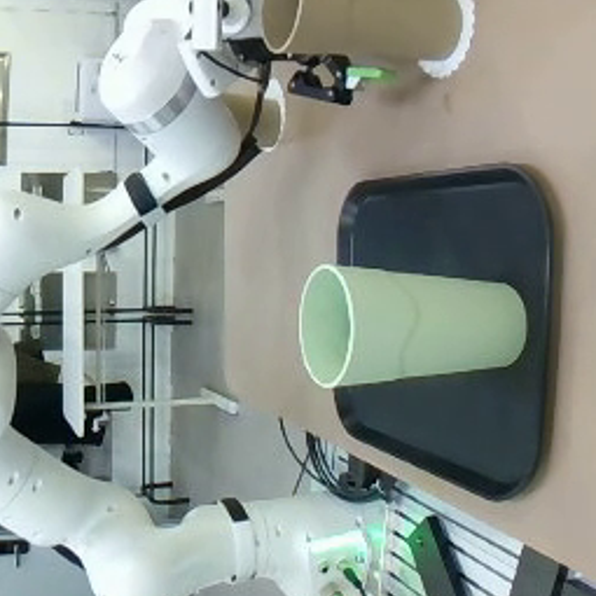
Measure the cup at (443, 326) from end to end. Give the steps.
True size ≈ 17.6 cm
Opposite edges: (300, 326), (527, 326)
Size in the image = 527 - 300 = 227 px
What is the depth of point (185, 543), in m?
1.066
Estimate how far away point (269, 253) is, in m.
1.101
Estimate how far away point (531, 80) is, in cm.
57.1
